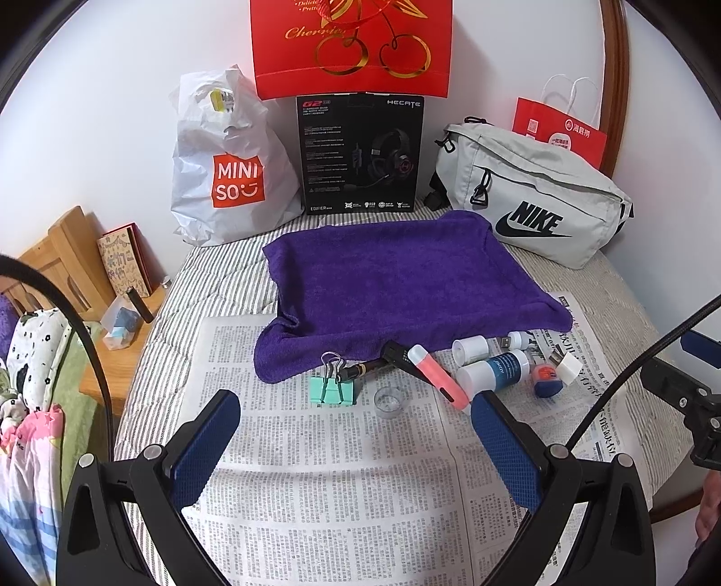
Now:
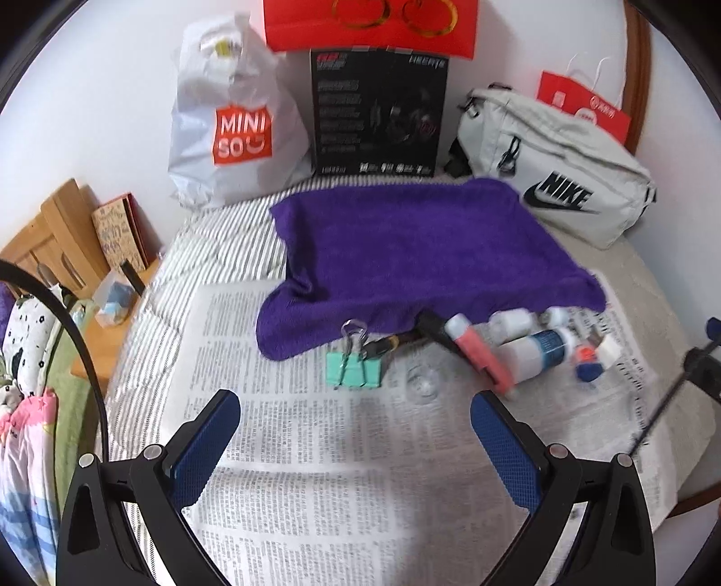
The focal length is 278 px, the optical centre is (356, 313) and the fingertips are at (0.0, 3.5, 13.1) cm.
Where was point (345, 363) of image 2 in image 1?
[325, 385]
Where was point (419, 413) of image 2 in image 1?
[386, 425]
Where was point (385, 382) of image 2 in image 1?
[358, 400]
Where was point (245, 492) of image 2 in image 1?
[245, 488]
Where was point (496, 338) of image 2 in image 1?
[457, 362]
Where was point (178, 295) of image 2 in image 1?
[185, 326]
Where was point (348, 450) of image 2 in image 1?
[327, 454]
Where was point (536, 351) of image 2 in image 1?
[491, 373]
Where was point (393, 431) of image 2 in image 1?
[364, 440]
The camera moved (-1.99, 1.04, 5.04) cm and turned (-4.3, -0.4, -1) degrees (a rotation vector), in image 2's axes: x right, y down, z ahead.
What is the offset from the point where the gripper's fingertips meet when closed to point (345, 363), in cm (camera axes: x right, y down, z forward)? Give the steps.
Same point in image 1: (325, 385)
Lens distortion: small
With the camera's turn undone = (325, 385) rotated by (4.3, 0.4, 1) degrees = (326, 363)
Shift in x = 326 - 345 = -19 px
Pixels from centre = 326 - 356 = -30 px
Depth = (focal length * move right - pixels from centre * move ahead) / shift = (278 * (-1.99) - (-30) * 5.04) / (-19) = (-553.22 - (-151.2)) / (-19) = -402.02 / (-19) = 21.2 cm
Right of the camera = (x - centre x) * depth / focal length = (345 - 356) * 21.2 / 278 = -0.8 cm
Down from the camera = (y - centre y) * depth / focal length = (363 - 313) * 21.2 / 278 = 3.8 cm
From the fingertips = (right, down, depth) - fingertips = (-0.8, 3.8, 21.2) - (0.0, 3.5, 13.1) = (-0.8, 0.3, 8.1) cm
If I closed now, would that point be between the fingertips? no
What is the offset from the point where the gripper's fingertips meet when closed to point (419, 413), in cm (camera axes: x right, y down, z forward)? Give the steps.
Same point in image 1: (386, 425)
Lens distortion: small
With the camera's turn undone = (386, 425) rotated by (4.3, 0.4, 1) degrees = (385, 402)
Shift in x = 385 - 419 = -34 px
Pixels from centre = 385 - 356 = 29 px
Depth = (focal length * move right - pixels from centre * move ahead) / shift = (278 * (-1.99) - 29 * 5.04) / (-34) = (-553.22 - 146.16) / (-34) = -699.38 / (-34) = 20.6 cm
Right of the camera: about 5.0 cm
Down from the camera: about 8.0 cm
From the fingertips = (right, down, depth) - fingertips = (5.0, 8.0, 20.6) - (0.0, 3.5, 13.1) = (5.0, 4.5, 7.5) cm
If I closed now, would that point be between the fingertips? no
